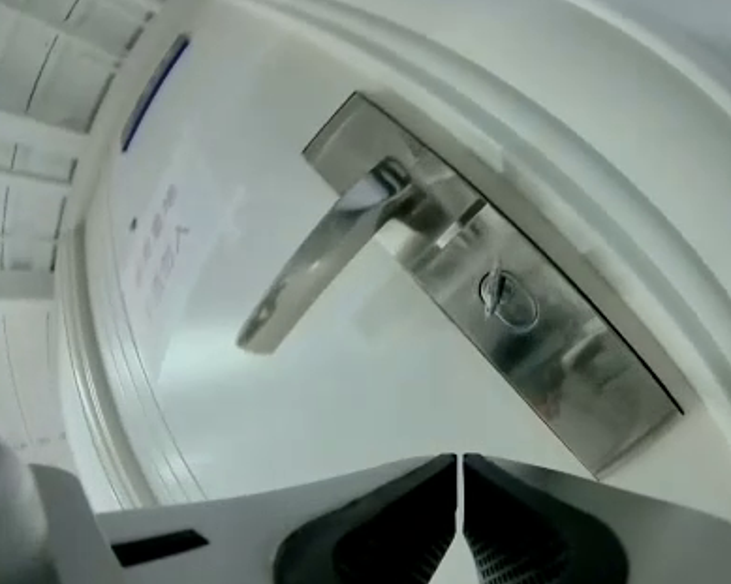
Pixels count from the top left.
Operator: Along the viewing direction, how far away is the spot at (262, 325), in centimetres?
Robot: 15.5 centimetres.
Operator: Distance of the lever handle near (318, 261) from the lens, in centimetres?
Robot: 13.9 centimetres.
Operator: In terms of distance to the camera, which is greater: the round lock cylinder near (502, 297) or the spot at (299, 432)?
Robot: The spot at (299, 432).
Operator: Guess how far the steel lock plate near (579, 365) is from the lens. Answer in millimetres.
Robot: 119 millimetres.
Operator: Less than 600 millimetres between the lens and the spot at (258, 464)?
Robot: Yep.
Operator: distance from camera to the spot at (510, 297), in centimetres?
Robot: 14.0 centimetres.
